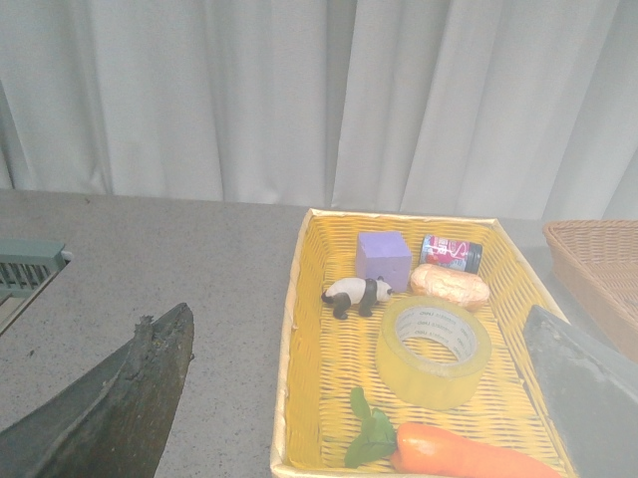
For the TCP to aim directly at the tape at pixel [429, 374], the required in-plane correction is 9.1 centimetres right and 21.7 centimetres down.
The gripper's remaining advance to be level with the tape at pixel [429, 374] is 17.5 centimetres.
